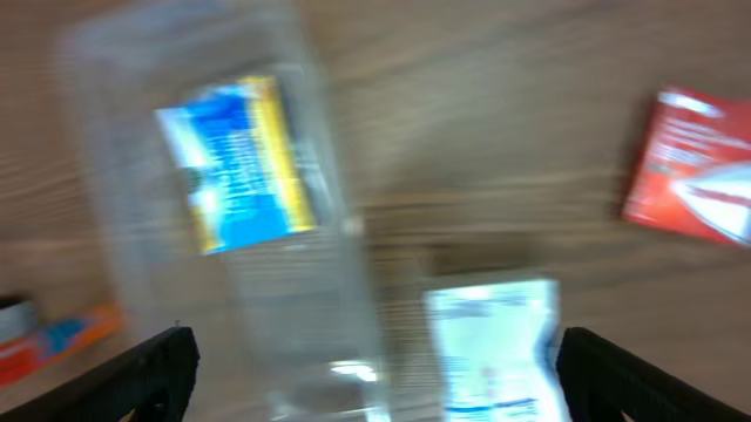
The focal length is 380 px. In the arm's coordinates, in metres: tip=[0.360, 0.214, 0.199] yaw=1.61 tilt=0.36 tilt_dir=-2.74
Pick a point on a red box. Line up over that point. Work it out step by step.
Red box: pixel (689, 197)
Where the gripper would land: (407, 229)
Error right in the picture: about 0.180 m
Error up in the picture: about 0.030 m
Picture right, in the arm's axes = (cos(yaw), sin(yaw)) = (cos(1.61), sin(1.61)) = (-0.039, 0.999)
Picture up, in the arm's axes = (-sin(yaw), cos(yaw)) = (-0.999, -0.039)
Move = error right * picture right + error up * picture up = 0.180 * (-0.039, 0.999) + 0.030 * (-0.999, -0.039) = (-0.037, 0.179) m
New position = tip + move = (0.360, 0.214) + (-0.037, 0.179) = (0.323, 0.393) m
Distance to move = sqrt((-0.037)^2 + 0.179^2) = 0.183 m
Lined up already (within 0.02 m)? 0.183 >= 0.02, so no
